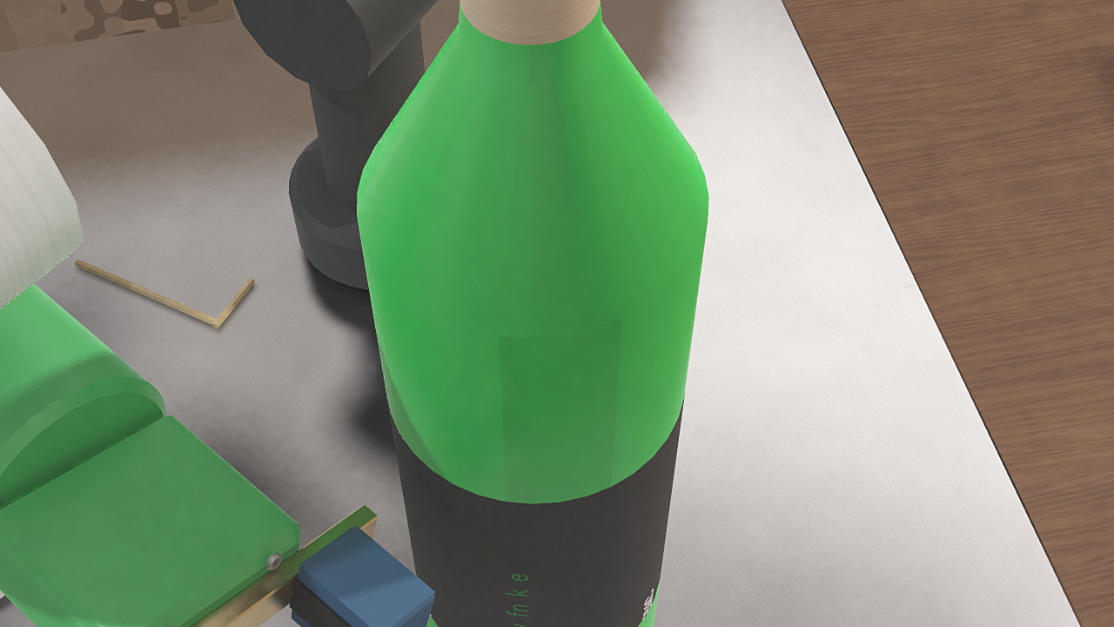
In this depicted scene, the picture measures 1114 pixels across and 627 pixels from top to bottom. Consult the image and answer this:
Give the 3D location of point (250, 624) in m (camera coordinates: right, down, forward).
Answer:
(-0.079, 0.080, 0.362)

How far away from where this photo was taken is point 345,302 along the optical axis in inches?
24.58

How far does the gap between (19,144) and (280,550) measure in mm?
123

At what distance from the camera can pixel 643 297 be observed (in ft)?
1.079

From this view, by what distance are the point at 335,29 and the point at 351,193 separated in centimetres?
10.7

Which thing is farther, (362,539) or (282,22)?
(282,22)

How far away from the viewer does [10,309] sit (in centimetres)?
37.8

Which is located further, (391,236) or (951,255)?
(951,255)

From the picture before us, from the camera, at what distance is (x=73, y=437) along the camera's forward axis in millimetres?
366

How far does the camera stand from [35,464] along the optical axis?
360mm

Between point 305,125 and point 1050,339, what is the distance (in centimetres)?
133.4

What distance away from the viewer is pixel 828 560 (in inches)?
21.57

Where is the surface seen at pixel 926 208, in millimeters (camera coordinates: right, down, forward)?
(505, -143, 1920)

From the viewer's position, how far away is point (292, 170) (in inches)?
24.79

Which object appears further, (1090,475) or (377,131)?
(1090,475)

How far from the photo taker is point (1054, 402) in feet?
5.666

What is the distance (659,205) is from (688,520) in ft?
0.843
